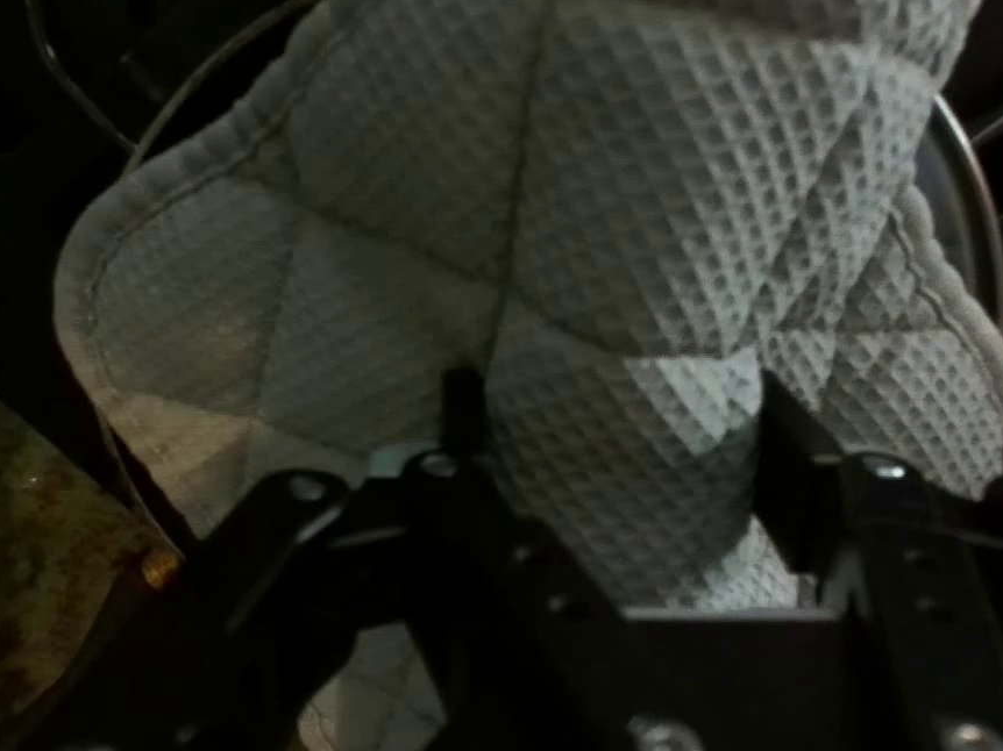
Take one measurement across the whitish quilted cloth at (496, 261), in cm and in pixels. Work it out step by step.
Real size ≈ 17.1 cm
Opposite edges: (62, 261), (941, 261)
Size in pixels = 941 − 62 = 879 px
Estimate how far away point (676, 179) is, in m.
0.13
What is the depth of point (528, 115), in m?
0.14
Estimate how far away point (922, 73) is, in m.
0.13
